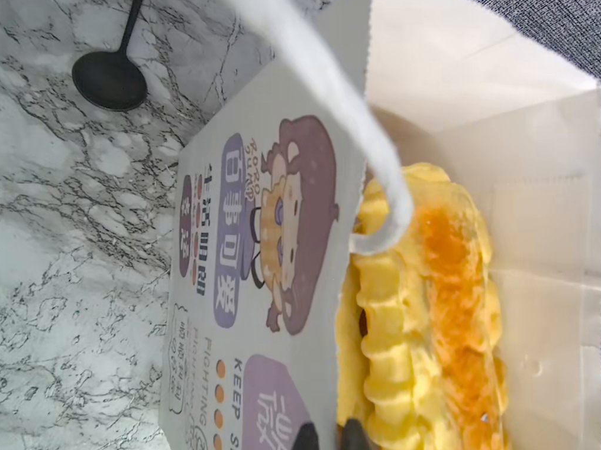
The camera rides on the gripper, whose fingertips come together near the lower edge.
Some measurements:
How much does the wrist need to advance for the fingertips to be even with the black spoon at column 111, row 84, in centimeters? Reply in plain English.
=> The forward distance from the fingertips along the gripper's axis to the black spoon at column 111, row 84 is 24.7 centimeters.
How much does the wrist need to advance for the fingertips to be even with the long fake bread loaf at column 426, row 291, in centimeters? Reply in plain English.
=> The forward distance from the fingertips along the gripper's axis to the long fake bread loaf at column 426, row 291 is 5.9 centimeters.
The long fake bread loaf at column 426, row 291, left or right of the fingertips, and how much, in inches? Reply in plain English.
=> The lateral shift required before the jaws line up with the long fake bread loaf at column 426, row 291 is 1.6 inches to the right.
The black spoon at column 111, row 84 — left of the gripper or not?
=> Yes
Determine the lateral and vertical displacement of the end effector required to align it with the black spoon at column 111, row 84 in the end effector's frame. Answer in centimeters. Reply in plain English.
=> To center the black spoon at column 111, row 84 on the tool axis, the gripper moves 15.5 centimeters to the left and 3.8 centimeters up.
